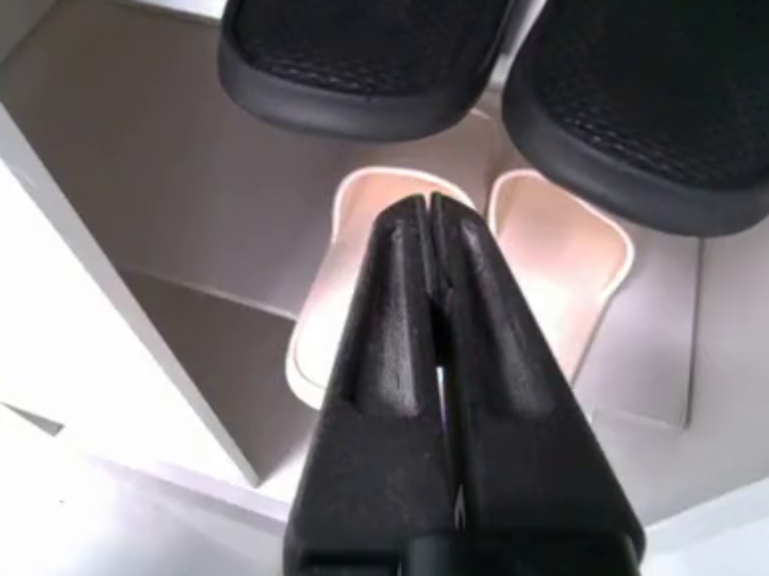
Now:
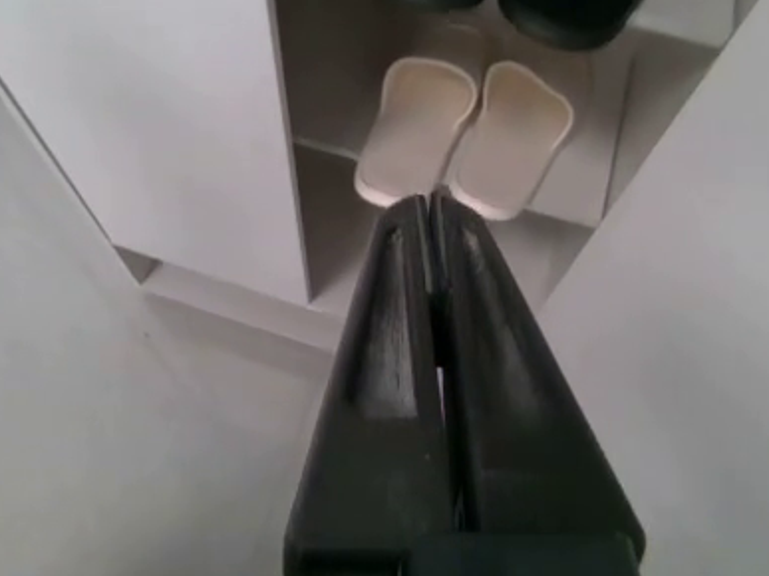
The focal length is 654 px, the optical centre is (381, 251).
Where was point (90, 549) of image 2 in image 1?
out of view
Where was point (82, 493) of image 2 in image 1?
out of view
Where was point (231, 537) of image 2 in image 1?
out of view
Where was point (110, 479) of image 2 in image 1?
out of view
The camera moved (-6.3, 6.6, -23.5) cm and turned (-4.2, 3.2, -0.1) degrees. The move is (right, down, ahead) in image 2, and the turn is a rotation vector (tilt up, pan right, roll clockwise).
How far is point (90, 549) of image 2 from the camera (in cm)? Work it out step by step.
Match in image 1: out of view, so can't triangulate
Depth by eye ~ 90.6 cm
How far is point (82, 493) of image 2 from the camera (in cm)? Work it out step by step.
Match in image 1: out of view, so can't triangulate
Depth by eye ~ 93.5 cm
